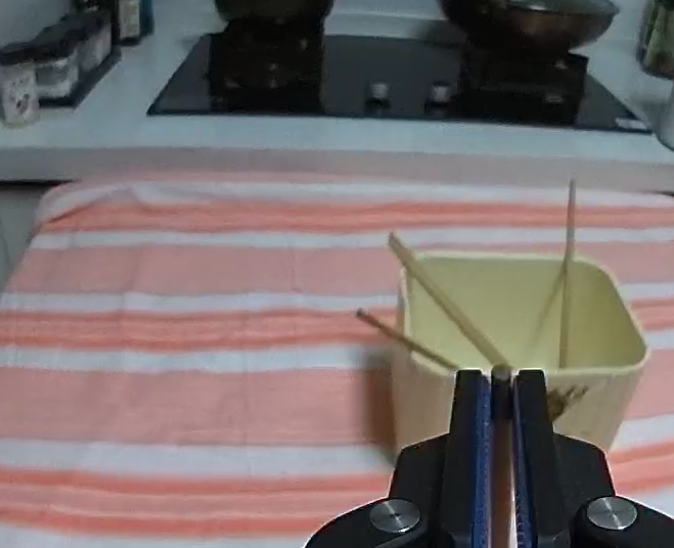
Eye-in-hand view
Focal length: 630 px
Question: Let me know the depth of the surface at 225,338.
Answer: about 57.3 cm

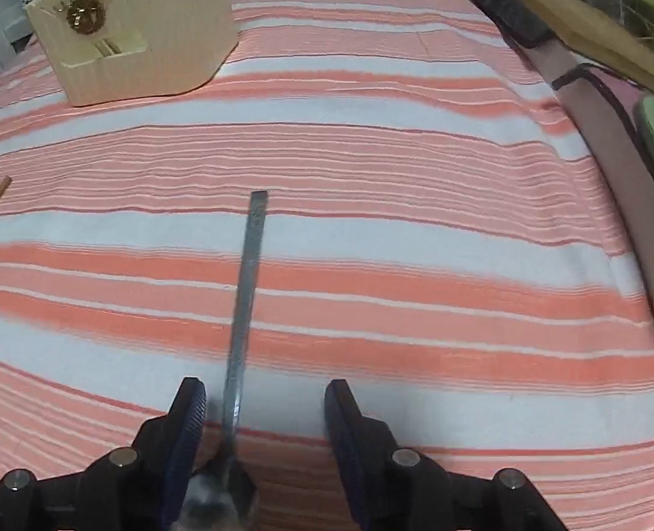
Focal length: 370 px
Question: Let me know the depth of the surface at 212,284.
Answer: about 16.7 cm

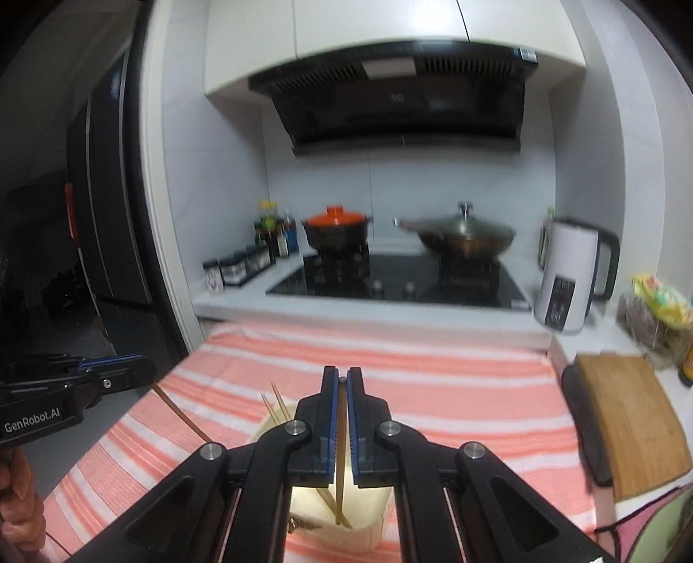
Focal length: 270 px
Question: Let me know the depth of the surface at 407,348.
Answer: about 57.5 cm

